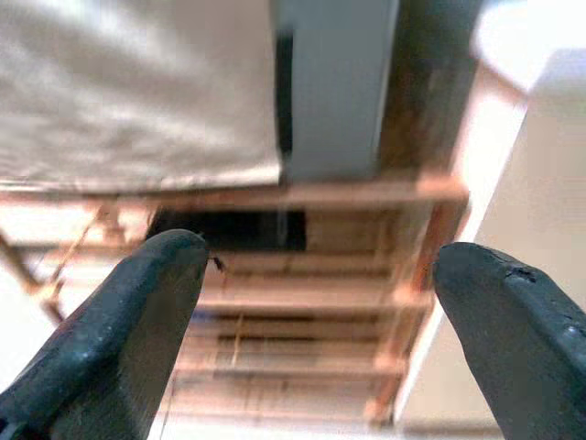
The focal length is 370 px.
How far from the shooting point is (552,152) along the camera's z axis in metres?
0.347

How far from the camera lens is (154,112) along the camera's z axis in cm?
35.8

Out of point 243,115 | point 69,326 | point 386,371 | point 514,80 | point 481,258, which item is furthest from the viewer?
point 386,371

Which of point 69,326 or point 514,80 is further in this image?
point 514,80

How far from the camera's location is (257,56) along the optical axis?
330 mm

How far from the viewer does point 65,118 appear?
367 mm

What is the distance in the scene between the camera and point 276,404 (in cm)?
87.2

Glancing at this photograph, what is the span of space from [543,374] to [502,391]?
1.6 cm

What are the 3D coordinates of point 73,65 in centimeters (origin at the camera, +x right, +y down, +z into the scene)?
(-19.8, -13.5, 33.2)

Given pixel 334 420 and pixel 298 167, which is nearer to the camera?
pixel 298 167

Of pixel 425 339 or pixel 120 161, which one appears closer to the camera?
pixel 120 161

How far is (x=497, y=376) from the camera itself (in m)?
0.077

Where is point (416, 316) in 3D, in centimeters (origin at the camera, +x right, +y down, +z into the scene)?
(20.4, 16.8, 61.2)

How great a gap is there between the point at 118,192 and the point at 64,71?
0.140 meters

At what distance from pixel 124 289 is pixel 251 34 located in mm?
301

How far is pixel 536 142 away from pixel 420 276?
0.853 feet

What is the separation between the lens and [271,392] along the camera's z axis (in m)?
0.895

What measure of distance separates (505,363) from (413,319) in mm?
586

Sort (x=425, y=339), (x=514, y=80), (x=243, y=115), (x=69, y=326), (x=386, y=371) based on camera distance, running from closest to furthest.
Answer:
(x=69, y=326), (x=514, y=80), (x=243, y=115), (x=425, y=339), (x=386, y=371)

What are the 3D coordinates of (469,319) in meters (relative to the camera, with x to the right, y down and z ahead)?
(0.042, 0.025, 0.087)

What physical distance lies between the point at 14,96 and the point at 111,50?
0.119 meters

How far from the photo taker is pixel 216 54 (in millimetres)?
325

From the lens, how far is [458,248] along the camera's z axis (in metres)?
0.093
